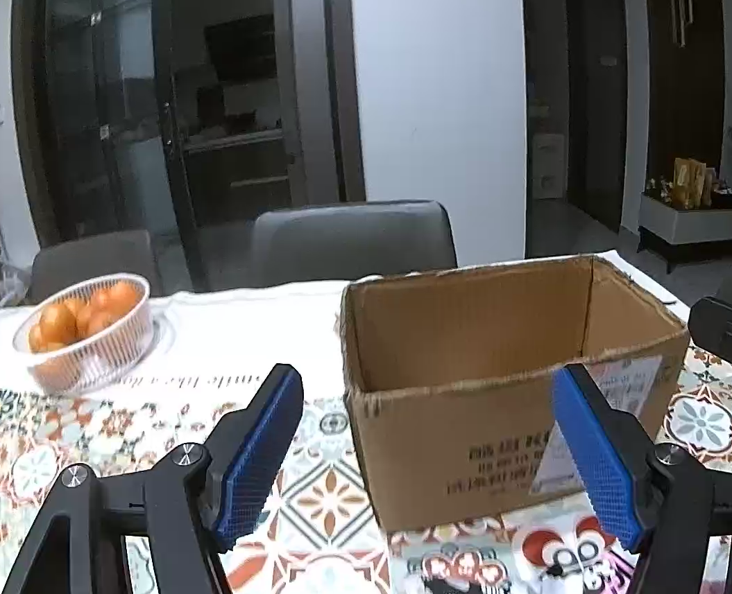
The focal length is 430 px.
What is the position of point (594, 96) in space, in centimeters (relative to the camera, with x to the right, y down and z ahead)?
(168.4, -149.5, 260.2)

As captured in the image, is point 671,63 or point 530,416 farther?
point 671,63

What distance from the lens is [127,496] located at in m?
0.073

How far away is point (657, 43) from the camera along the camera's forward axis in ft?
5.585

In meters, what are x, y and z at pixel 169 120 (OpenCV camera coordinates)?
(-0.778, -0.646, 1.419)

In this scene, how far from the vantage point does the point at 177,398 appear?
0.475 meters

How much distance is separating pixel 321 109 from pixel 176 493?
1544 millimetres

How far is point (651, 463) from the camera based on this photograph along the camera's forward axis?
0.224ft

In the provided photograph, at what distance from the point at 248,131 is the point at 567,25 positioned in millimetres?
2810

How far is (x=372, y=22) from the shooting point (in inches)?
46.71

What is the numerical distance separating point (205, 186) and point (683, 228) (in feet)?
11.303

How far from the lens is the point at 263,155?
318.5 centimetres

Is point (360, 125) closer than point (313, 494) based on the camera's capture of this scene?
No

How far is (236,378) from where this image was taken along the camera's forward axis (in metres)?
0.505

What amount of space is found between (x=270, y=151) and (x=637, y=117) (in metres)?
2.663

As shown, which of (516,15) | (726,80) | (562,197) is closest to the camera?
(516,15)

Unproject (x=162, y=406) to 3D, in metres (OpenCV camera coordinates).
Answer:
(-0.248, 0.134, 0.464)

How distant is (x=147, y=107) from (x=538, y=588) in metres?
1.812

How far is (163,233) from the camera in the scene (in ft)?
5.473

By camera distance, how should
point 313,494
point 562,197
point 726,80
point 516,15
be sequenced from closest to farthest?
point 313,494, point 516,15, point 726,80, point 562,197

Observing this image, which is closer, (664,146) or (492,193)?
(492,193)

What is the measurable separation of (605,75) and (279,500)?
3.199m

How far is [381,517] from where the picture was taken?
0.924 feet
